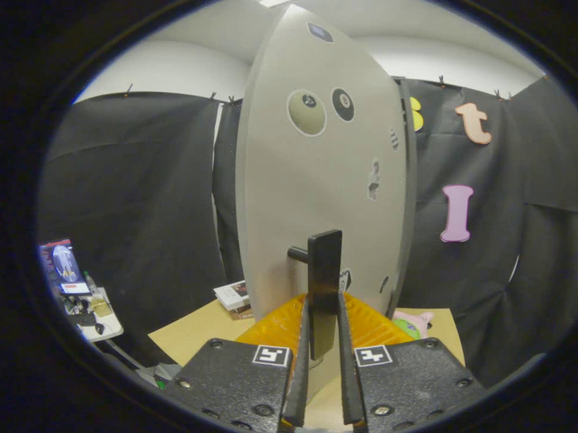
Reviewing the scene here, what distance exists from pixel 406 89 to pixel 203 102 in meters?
1.252

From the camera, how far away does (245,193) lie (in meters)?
0.127

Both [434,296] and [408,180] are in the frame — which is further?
[434,296]

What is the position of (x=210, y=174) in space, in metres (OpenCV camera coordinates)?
(-0.507, -0.299, 1.134)

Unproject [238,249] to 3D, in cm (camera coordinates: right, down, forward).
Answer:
(-31.8, 23.2, 115.4)

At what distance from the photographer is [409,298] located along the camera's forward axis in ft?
2.590

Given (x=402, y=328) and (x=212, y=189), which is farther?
(x=212, y=189)

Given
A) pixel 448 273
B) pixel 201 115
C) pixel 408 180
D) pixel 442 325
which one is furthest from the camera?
pixel 201 115

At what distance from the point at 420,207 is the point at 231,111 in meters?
1.337

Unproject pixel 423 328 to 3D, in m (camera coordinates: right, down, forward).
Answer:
(0.534, 0.550, 0.524)

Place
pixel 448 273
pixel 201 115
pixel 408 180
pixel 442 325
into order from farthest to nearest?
1. pixel 201 115
2. pixel 448 273
3. pixel 442 325
4. pixel 408 180

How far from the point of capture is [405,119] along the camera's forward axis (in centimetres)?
31.7

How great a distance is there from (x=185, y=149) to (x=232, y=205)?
20.15 inches

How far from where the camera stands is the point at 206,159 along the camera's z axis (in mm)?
1099

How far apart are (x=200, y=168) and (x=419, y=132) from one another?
1227mm

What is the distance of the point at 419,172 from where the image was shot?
714mm

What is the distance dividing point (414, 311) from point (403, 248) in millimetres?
700

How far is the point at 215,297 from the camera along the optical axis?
3.717ft

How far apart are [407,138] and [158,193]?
1.151 meters

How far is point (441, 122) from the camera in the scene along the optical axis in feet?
1.962

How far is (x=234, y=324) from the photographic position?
0.691 m

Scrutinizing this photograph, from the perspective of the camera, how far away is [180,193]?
1.001 m
